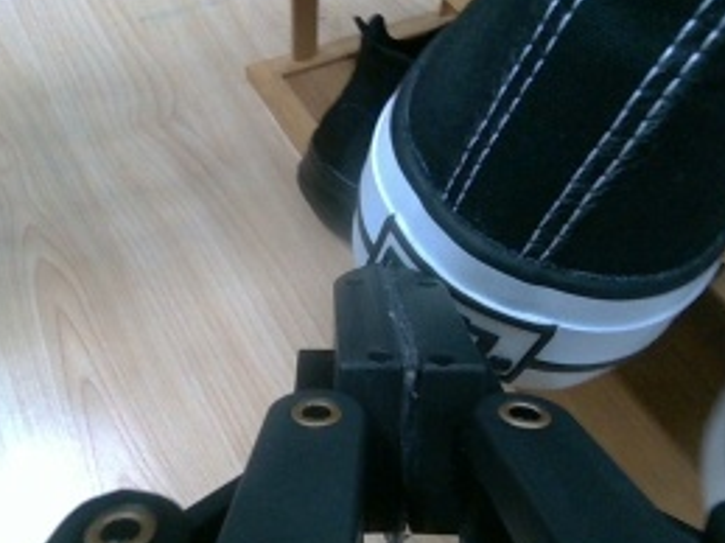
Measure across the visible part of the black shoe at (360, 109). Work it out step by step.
Actual size ≈ 10.9 cm
Endpoints: (316, 213), (391, 38)
Size in pixels = √((391 − 316)² + (213 − 38)²) = 190 px
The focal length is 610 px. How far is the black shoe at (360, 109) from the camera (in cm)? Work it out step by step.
Distance = focal length × actual size ÷ size in pixels = 610 × 10.9 ÷ 190 = 35.0 cm
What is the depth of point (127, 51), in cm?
47.2
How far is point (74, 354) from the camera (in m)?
0.336
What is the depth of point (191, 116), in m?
0.438
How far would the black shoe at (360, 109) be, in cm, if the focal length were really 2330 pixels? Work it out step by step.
Distance = focal length × actual size ÷ size in pixels = 2330 × 10.9 ÷ 190 = 133.7 cm
